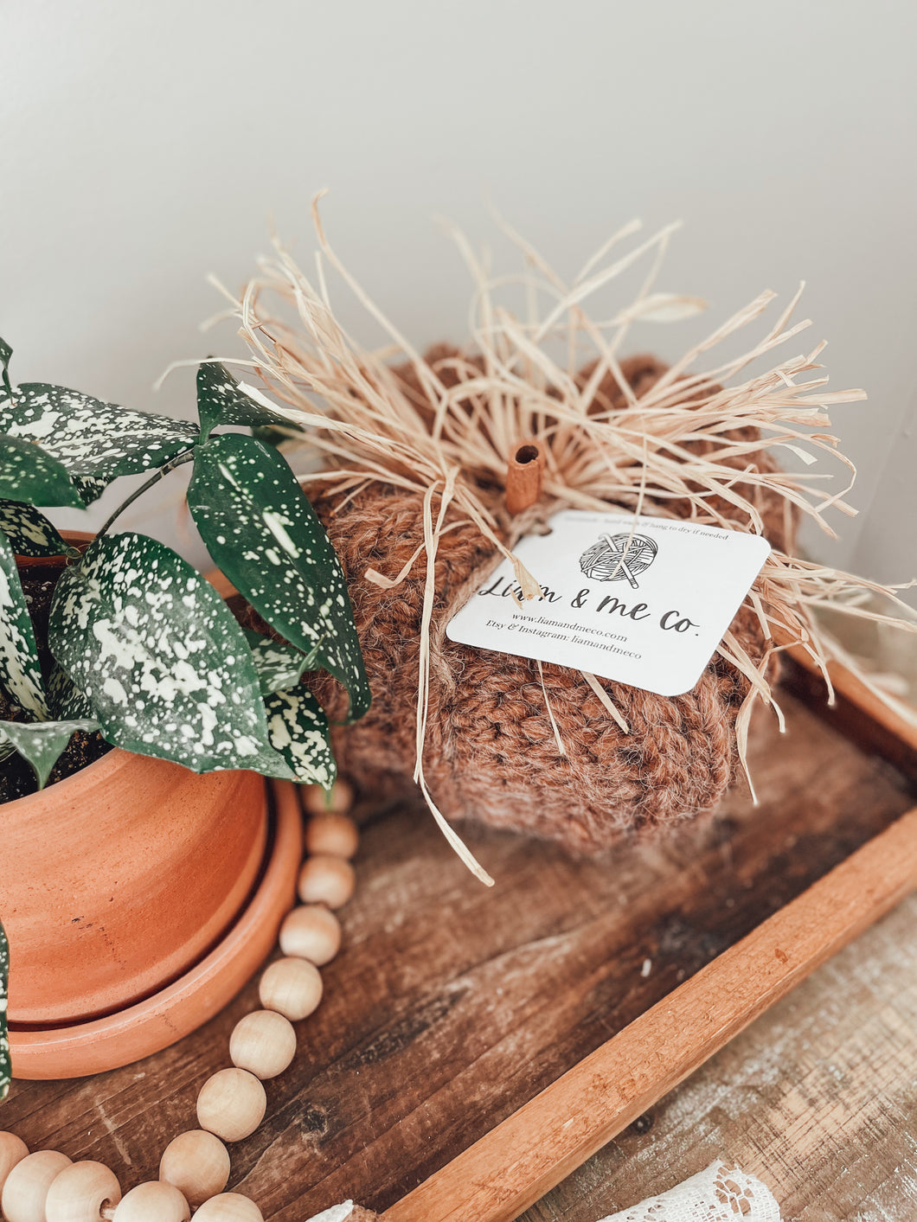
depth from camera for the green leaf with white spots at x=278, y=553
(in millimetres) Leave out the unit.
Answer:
250
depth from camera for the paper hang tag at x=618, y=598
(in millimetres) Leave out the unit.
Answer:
293
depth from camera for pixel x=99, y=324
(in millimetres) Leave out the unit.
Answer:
367
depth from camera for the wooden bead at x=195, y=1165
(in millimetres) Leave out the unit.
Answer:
286
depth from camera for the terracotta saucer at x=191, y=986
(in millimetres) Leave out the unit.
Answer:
306
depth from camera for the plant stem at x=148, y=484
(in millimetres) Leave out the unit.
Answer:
281
